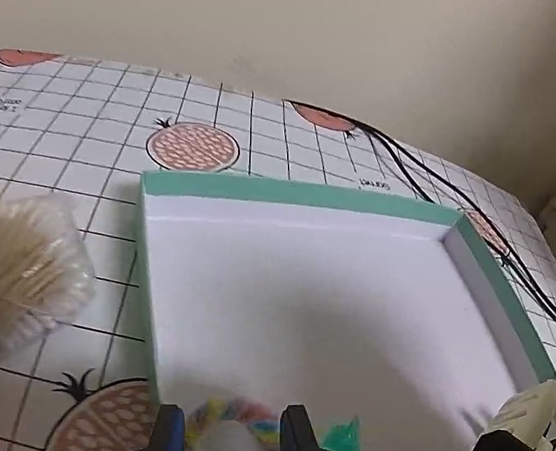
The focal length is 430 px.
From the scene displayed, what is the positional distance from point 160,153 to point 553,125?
0.47 meters

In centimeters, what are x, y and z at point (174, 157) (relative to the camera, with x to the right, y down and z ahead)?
(-6.7, -4.7, 27.9)

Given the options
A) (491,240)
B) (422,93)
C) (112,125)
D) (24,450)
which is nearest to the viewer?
(24,450)

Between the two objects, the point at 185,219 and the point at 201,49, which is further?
the point at 201,49

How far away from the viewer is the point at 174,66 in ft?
1.35

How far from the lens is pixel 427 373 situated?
21.3 cm

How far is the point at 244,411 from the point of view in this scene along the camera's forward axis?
15.1 cm

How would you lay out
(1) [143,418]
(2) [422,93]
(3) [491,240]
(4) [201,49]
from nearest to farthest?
(1) [143,418] < (3) [491,240] < (4) [201,49] < (2) [422,93]

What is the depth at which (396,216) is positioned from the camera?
11.15 inches

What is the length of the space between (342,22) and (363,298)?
29.7cm

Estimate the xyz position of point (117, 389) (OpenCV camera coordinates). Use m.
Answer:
(-0.064, 0.064, 0.153)

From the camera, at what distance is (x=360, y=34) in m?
0.41

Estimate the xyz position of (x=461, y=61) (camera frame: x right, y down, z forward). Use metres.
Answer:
(0.202, -0.187, 0.418)

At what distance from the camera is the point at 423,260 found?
0.28 m

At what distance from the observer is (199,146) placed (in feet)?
0.98

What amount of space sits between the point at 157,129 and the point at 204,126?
38 mm

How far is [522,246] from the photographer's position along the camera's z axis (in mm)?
376

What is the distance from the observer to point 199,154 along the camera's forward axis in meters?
0.29

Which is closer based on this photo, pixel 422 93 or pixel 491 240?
pixel 491 240

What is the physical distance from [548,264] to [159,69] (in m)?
0.42

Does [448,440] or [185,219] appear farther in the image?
[185,219]

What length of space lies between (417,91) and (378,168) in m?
0.14

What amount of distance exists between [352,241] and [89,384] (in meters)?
0.18
